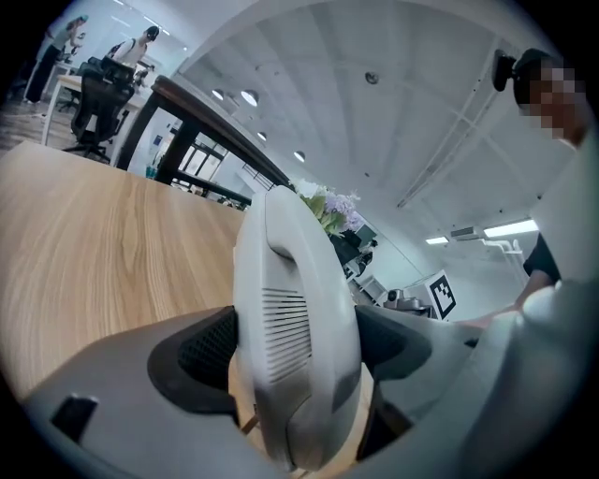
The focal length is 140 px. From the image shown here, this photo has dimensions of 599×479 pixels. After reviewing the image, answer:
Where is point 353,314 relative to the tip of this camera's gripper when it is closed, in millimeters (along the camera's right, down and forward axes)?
(28, -4, -27)

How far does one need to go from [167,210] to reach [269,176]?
0.528 metres

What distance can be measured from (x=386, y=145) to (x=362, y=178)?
2.307 meters

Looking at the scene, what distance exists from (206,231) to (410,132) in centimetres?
371.1

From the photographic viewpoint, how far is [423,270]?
13.816ft

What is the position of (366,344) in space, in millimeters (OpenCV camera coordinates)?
(48, 74, 80)

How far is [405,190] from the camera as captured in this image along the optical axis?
11.909 feet

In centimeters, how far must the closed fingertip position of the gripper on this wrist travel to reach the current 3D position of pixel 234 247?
32.0

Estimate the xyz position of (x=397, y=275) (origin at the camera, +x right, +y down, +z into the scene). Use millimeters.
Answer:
(3691, 1333, 4553)

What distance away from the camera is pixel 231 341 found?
8.8 centimetres

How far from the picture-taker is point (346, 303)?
0.082 meters

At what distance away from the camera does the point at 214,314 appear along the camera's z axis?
8.0cm

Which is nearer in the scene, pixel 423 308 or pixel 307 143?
pixel 423 308

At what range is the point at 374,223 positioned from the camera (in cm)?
504.7

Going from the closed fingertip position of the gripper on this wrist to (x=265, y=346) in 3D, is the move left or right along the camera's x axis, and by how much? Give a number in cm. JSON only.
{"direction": "left", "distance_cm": 2.9}

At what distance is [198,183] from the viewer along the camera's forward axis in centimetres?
47.1

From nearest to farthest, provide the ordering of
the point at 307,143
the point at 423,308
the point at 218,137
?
the point at 423,308 < the point at 218,137 < the point at 307,143

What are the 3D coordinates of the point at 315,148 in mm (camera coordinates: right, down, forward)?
(761, -3870, 5351)

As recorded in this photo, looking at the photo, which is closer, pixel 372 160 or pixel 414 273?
pixel 372 160

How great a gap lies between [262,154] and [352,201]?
18.62 inches

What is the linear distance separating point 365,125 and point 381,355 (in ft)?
14.141

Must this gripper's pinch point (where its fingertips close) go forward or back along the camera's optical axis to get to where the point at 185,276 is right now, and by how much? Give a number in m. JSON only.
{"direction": "forward", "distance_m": 0.089}

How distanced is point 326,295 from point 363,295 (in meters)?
5.327

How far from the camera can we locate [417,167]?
8.456 ft

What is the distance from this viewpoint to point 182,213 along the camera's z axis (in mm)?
304

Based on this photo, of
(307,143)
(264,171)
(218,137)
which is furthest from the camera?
(307,143)

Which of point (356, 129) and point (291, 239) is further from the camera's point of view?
point (356, 129)
